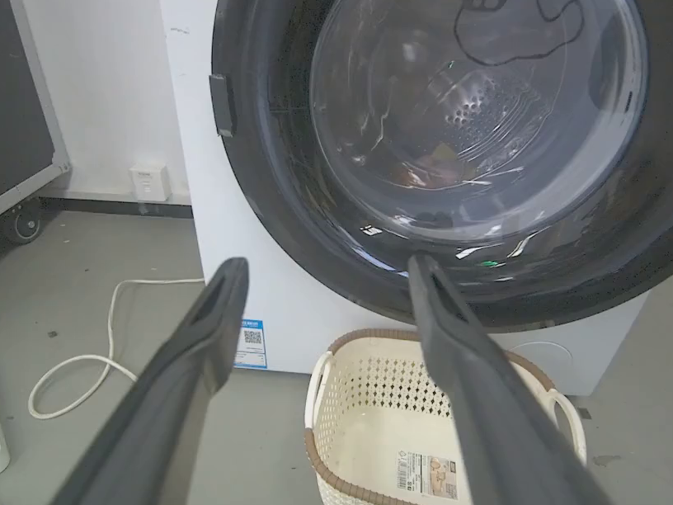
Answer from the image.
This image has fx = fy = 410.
**Question:** How far does the surface at (135, 213) lie from the point of view of this shot? Report lengths in m. Format: JSON
**Answer:** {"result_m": 1.221}

**Question:** The surface at (314, 244) or the surface at (382, 460), which one's closer? Format: JSON
**Answer:** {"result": "surface at (314, 244)"}

**Question:** Taking 1 meter as the threshold, is the surface at (287, 252) beyond it from the camera? Format: JSON
**Answer:** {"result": false}

